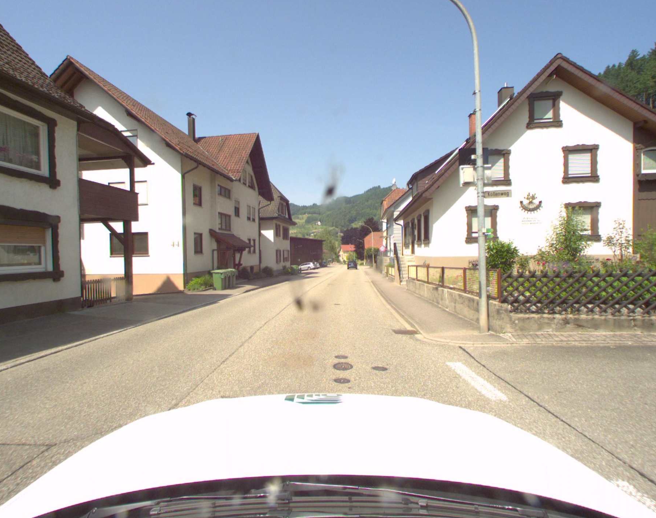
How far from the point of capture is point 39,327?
8.04 m

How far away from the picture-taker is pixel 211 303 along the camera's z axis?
13871mm

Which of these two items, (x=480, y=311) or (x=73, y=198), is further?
(x=73, y=198)

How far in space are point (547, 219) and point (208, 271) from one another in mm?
18451

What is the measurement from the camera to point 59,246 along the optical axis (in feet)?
31.5

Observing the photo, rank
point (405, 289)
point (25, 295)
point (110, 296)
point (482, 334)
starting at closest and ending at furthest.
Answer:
point (482, 334) < point (25, 295) < point (110, 296) < point (405, 289)

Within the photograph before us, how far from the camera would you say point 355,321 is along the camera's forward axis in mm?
9127

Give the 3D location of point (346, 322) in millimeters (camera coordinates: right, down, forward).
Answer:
(446, 1591, 9041)

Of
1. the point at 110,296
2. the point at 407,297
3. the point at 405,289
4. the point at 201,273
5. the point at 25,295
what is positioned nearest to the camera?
the point at 25,295

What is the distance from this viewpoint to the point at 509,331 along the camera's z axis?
23.3ft

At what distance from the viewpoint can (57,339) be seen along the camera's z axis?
7.05 metres

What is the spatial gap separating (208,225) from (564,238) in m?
18.6

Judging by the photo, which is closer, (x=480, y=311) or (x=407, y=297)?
(x=480, y=311)

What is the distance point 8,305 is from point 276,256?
32.0 m

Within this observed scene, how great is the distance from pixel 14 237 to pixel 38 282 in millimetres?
1276

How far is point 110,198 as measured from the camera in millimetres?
11577

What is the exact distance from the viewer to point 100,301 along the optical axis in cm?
1126

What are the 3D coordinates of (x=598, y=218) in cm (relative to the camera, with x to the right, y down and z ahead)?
(1165, -171, 1602)

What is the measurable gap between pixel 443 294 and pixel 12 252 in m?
12.0

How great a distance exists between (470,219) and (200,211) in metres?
15.0

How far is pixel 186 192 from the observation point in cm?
1937

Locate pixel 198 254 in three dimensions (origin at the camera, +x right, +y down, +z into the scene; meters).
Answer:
(-7.79, -0.28, 20.65)

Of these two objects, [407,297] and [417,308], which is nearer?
[417,308]
